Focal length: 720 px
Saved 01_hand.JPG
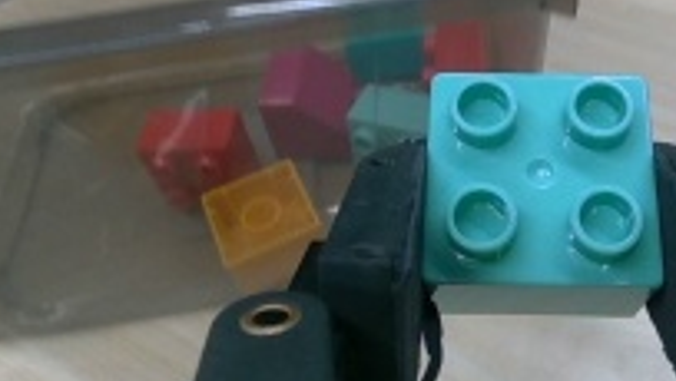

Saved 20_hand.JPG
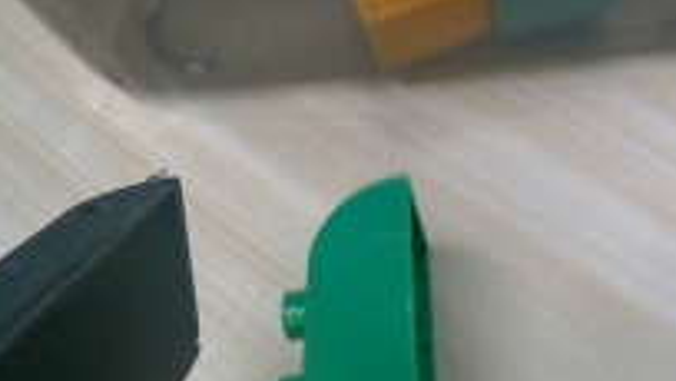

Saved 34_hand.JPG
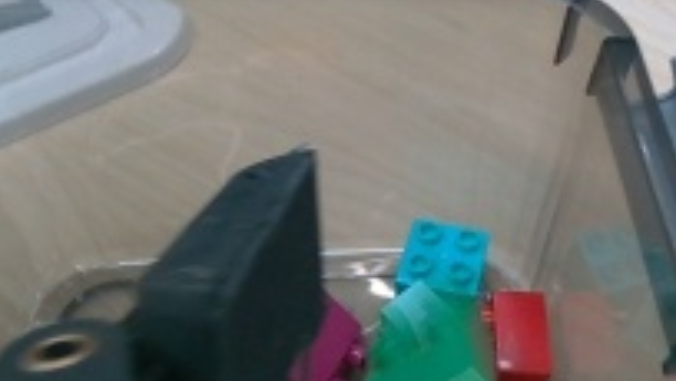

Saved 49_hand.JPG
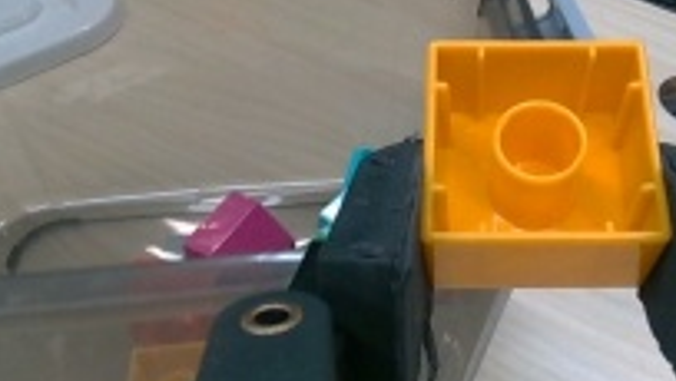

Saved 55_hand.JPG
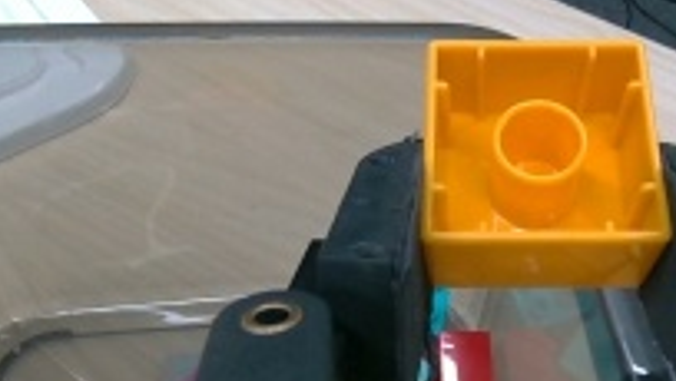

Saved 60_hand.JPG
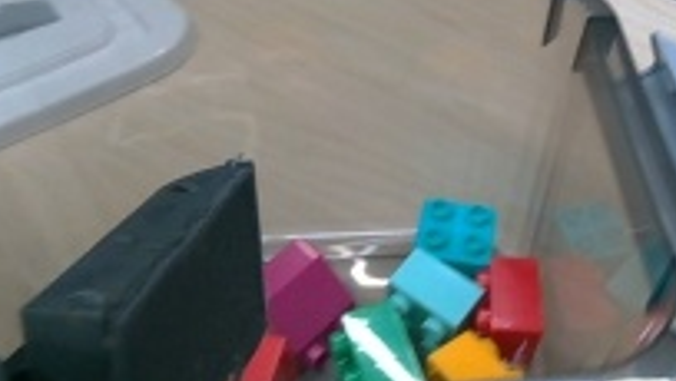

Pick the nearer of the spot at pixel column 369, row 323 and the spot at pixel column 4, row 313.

Looks like the spot at pixel column 369, row 323.

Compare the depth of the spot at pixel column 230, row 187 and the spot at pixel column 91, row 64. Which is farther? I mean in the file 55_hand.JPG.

The spot at pixel column 230, row 187 is farther.

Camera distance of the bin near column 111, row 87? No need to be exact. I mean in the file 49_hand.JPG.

Its depth is about 32 cm.

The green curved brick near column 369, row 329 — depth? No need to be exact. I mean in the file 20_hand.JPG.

Roughly 13 cm from the viewpoint.

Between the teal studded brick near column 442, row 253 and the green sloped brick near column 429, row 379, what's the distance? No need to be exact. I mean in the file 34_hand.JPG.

The distance is about 6 cm.

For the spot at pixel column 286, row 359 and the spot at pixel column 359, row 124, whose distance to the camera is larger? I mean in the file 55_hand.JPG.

The spot at pixel column 359, row 124 is farther.

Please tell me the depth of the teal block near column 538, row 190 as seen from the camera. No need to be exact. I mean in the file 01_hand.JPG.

The teal block near column 538, row 190 sits about 9 cm away.

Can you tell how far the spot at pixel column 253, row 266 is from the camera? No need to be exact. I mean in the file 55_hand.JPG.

Roughly 31 cm from the viewpoint.

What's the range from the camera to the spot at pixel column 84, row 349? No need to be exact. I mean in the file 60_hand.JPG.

The depth is 7 cm.

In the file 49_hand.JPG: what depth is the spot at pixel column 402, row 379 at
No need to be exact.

It's roughly 8 cm from the lens.

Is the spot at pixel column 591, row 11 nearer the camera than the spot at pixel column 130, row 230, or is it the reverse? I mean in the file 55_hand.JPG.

Looks like the spot at pixel column 130, row 230.

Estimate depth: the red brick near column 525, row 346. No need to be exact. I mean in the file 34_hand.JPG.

The camera is 24 cm from the red brick near column 525, row 346.

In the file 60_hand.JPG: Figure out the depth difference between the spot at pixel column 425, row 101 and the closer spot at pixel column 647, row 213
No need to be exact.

Around 11 cm deeper.

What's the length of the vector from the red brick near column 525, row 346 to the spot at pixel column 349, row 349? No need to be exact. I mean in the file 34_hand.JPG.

approx 6 cm

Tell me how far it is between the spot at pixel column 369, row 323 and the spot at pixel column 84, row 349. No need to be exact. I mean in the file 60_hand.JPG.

About 20 cm, straight-line.

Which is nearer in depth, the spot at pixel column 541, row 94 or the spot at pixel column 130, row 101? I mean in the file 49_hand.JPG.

It looks like the spot at pixel column 541, row 94 is nearer.

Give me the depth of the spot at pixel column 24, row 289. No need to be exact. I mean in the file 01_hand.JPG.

Depth: 23 cm.

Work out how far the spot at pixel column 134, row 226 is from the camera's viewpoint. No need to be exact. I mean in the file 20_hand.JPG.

It's roughly 8 cm from the lens.

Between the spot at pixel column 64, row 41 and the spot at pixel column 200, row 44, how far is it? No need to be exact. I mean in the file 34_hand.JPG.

The distance is about 4 cm.

